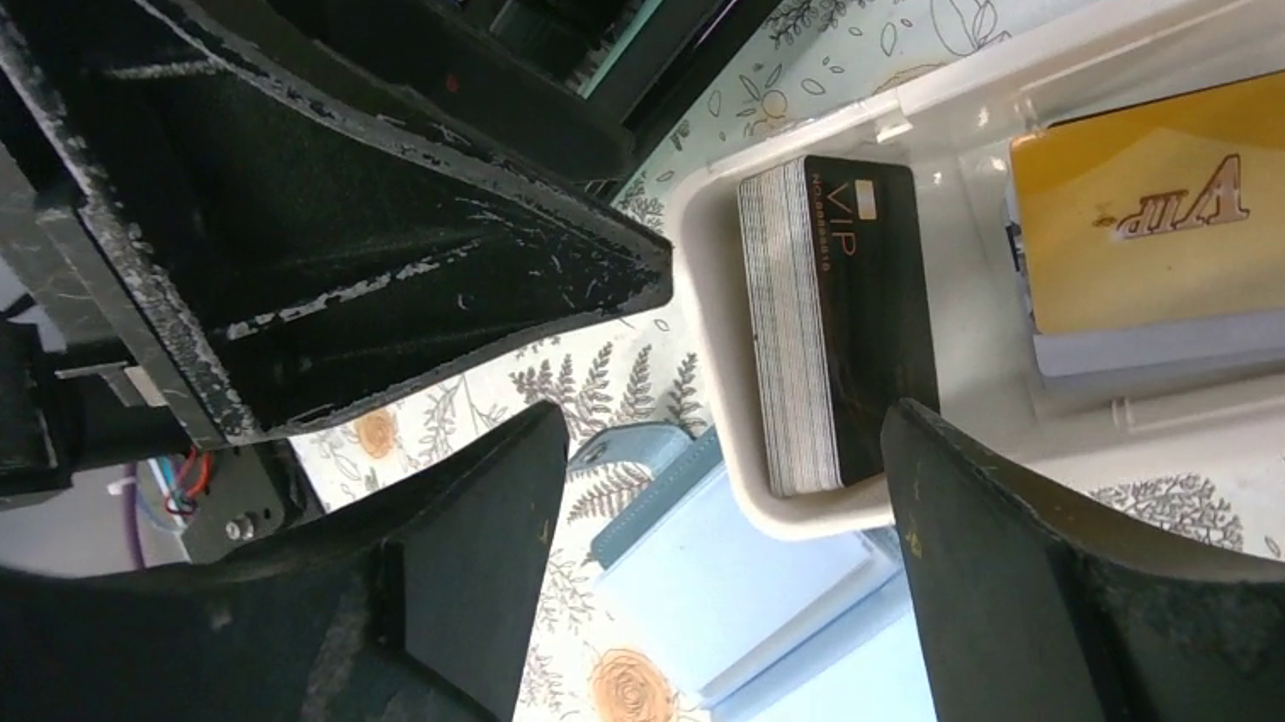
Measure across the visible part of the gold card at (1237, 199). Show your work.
True size: about 5.4 cm
Endpoints: (1224, 86), (1251, 310)
Size in the image = sqrt((1251 - 1224)^2 + (310 - 86)^2) = 226 px
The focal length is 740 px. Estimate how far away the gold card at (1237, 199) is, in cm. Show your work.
Depth = focal length * true size / size in the image = 740 * 5.4 / 226 = 17.7 cm
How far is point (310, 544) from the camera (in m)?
0.08
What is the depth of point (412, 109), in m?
0.11
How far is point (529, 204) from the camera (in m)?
0.13
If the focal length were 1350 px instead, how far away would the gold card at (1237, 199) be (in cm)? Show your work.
Depth = focal length * true size / size in the image = 1350 * 5.4 / 226 = 32.3 cm
